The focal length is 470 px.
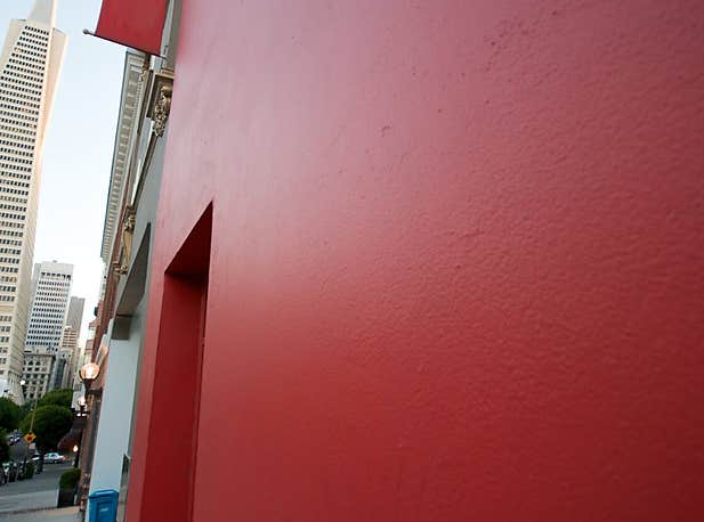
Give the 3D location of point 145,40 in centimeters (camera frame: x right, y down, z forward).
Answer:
(-261, -278, 573)

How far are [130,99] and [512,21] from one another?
675 inches

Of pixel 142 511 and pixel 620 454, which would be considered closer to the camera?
pixel 620 454

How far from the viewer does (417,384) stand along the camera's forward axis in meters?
0.79

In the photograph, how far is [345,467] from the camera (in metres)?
0.95

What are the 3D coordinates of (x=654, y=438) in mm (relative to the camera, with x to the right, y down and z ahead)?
(296, 177, 509)

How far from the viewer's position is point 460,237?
0.77m

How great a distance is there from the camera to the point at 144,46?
5698 mm

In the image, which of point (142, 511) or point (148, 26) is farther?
point (148, 26)

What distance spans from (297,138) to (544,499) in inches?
44.7

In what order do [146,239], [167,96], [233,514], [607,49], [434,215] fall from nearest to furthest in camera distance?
[607,49], [434,215], [233,514], [167,96], [146,239]

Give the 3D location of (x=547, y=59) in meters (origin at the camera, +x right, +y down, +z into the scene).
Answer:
(0.26, -0.28, 0.70)

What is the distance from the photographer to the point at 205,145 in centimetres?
269

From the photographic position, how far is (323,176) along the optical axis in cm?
123

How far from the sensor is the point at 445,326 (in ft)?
2.49

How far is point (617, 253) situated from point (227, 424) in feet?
4.79

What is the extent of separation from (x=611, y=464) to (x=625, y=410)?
61mm

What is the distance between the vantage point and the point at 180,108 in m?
3.97

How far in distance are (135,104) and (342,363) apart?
15.8 metres

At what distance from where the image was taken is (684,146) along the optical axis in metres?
0.54

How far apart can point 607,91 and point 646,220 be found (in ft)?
0.57

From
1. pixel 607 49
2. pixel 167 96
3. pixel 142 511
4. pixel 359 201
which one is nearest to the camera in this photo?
pixel 607 49

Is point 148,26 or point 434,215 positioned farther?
point 148,26
